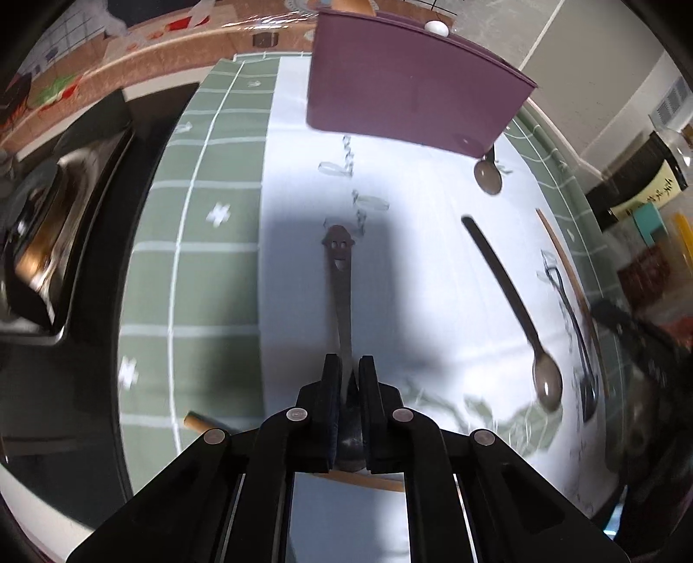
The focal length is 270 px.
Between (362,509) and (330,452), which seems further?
(362,509)

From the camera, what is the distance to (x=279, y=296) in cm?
13.7

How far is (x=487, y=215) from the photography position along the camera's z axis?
0.633 feet

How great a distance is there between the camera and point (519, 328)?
16.0 centimetres

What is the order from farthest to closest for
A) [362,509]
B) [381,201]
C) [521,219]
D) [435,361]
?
[521,219] > [381,201] > [435,361] > [362,509]

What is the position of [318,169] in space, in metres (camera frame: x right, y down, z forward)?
(-0.020, -0.087, 0.173)

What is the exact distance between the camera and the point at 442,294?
0.512 feet

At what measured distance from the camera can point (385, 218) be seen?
16.9 centimetres

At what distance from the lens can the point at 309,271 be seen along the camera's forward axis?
14.5 centimetres

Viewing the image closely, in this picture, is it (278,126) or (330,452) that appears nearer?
(330,452)

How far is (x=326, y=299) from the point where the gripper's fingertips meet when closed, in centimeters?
3.5

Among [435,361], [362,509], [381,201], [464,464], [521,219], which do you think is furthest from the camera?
[521,219]

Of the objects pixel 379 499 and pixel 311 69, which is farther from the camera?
pixel 311 69

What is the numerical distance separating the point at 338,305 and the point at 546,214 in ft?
0.83

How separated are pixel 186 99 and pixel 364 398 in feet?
0.99

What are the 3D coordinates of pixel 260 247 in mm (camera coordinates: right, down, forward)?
(-50, -26, 144)

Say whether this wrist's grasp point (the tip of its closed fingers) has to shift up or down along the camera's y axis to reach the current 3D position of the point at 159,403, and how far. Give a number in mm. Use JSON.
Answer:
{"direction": "down", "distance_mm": 21}

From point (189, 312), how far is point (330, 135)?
168mm

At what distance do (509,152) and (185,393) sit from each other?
38.4 centimetres

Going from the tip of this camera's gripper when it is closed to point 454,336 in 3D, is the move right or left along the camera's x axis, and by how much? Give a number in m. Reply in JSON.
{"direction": "right", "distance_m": 0.063}

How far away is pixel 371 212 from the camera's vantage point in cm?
16.8

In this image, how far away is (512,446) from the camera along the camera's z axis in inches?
5.06

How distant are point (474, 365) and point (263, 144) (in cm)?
21.1

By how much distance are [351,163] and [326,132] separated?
4.1cm

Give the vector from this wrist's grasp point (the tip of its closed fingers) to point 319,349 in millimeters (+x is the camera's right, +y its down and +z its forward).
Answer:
(-14, -6, 0)

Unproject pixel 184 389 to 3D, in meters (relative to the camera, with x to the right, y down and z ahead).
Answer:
(-0.080, 0.047, 0.107)

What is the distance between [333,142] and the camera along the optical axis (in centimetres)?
18.6
